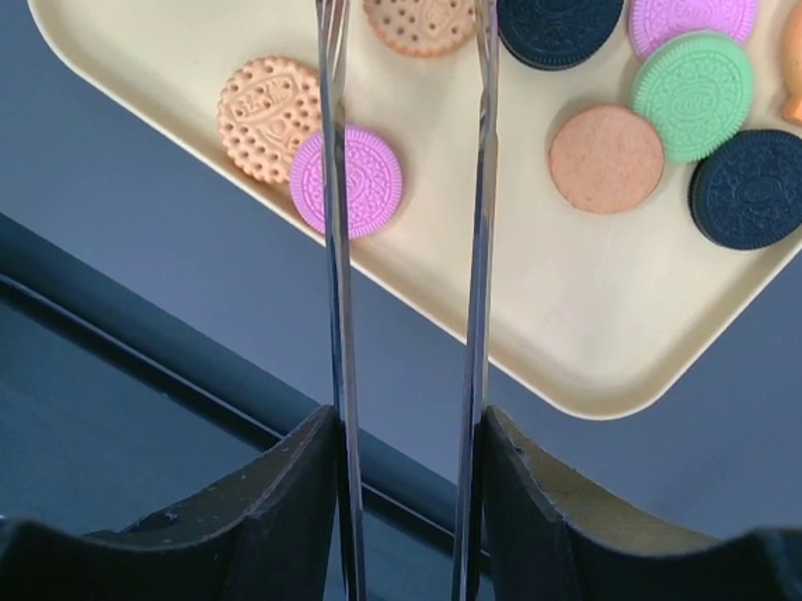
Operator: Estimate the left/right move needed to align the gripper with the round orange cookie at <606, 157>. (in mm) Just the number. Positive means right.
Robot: +74
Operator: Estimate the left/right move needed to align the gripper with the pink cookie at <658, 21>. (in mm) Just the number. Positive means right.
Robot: +90
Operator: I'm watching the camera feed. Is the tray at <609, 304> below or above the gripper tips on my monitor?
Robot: Above
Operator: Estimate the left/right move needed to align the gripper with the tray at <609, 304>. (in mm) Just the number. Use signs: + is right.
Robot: +86
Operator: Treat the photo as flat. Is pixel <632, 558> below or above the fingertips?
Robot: Below
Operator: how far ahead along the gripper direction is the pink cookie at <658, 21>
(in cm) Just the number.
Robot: 13.6
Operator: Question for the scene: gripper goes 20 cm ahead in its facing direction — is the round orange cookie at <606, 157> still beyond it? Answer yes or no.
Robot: No
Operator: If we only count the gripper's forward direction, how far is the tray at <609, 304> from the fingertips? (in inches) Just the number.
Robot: 3.4
